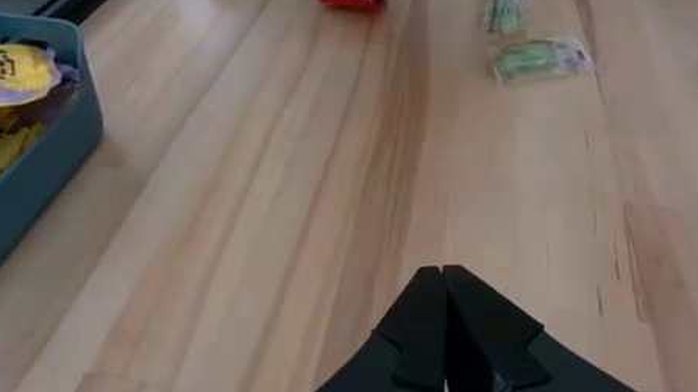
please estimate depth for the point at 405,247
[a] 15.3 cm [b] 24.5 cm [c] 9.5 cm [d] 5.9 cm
b
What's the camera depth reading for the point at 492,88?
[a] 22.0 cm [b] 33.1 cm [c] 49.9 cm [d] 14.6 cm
b
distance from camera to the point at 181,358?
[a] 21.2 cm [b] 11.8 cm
a
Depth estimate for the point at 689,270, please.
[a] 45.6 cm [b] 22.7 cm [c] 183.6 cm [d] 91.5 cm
b
